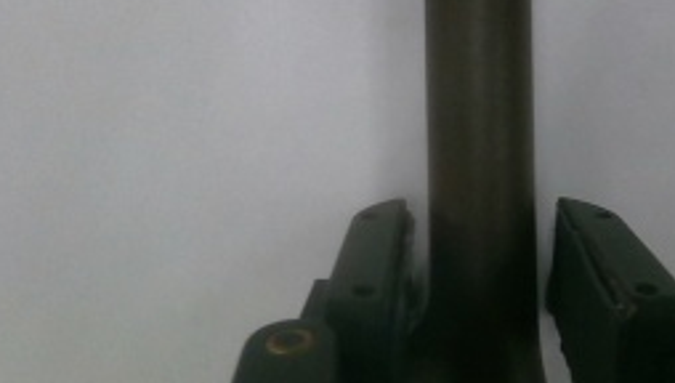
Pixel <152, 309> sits 0.12 m from the camera.
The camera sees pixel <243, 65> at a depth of 0.12 m.
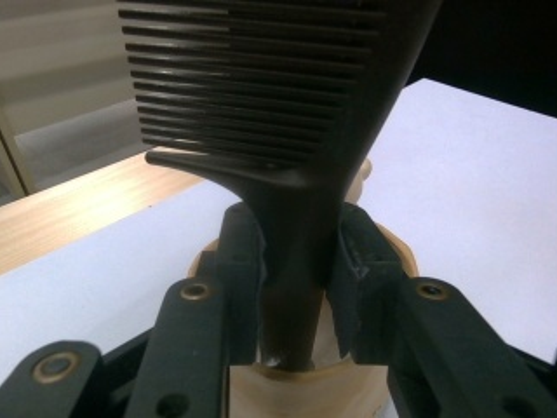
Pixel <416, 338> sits 0.06 m from the camera.
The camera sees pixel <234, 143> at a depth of 0.08 m.
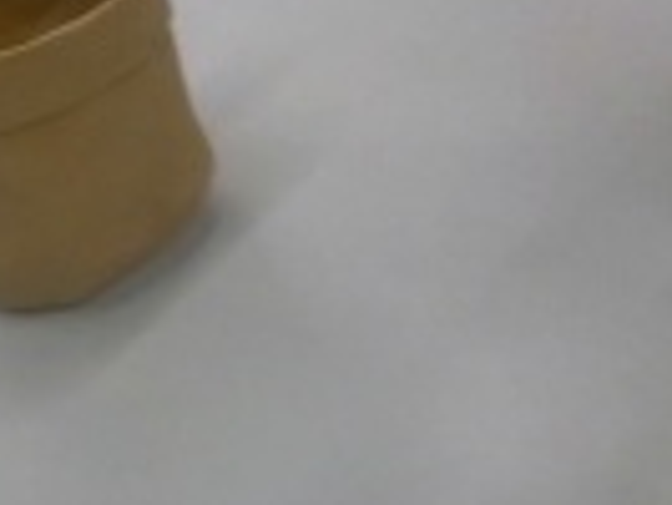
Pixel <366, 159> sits 0.33 m from the camera.
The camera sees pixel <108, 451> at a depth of 0.25 m.
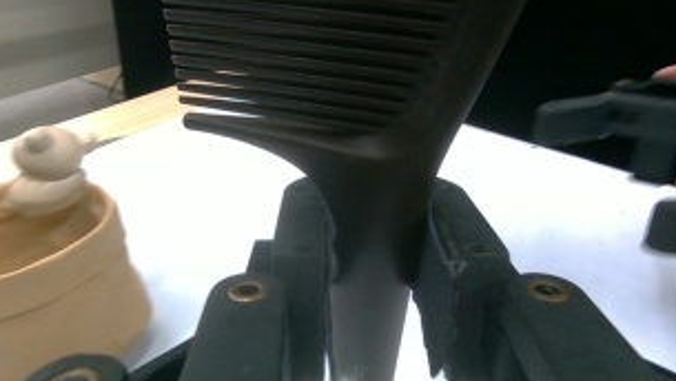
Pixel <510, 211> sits 0.39 m from the camera.
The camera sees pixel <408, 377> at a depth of 0.24 m.
